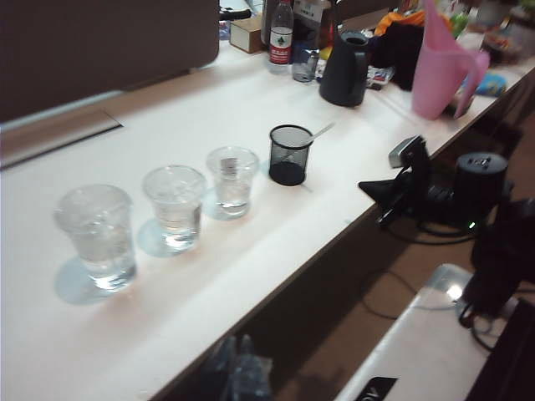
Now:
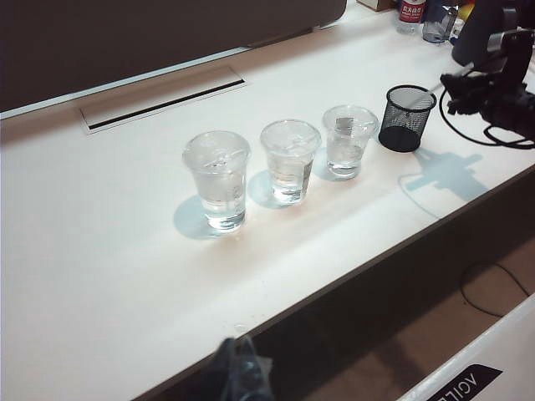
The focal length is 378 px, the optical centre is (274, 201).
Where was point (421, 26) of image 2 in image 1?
[290, 67]
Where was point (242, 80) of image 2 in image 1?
[120, 125]
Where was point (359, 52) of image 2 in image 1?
[238, 92]
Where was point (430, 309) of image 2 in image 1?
[337, 324]
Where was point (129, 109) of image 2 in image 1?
out of view
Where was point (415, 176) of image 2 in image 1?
[302, 206]
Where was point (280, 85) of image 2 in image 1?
[162, 128]
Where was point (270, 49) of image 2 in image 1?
[148, 93]
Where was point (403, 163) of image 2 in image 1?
[290, 195]
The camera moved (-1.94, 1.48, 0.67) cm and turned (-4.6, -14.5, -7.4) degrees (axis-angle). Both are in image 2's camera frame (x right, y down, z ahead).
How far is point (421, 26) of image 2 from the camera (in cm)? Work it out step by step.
Match in image 1: (290, 67)
Lens distortion: small
Without the rotation = (290, 67) rotated by (4.6, 14.5, 7.4) degrees = (412, 34)
Parallax in x = 412 - 421 = -9 px, too small to triangulate
Estimated depth ≈ 112.2 cm
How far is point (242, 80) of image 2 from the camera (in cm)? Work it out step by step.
Match in image 1: (120, 125)
Lens distortion: small
Without the rotation = (120, 125) rotated by (4.6, 14.5, 7.4) degrees = (233, 86)
Parallax in x = 233 - 242 = -9 px, too small to triangulate
Estimated depth ≈ 94.9 cm
